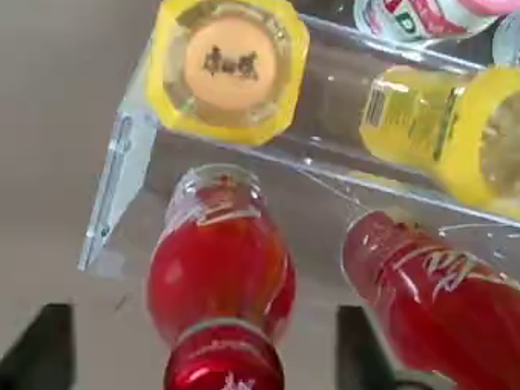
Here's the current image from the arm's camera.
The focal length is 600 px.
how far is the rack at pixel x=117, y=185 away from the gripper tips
about 5.4in
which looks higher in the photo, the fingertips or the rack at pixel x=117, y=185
the rack at pixel x=117, y=185
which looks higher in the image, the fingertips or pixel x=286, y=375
the fingertips
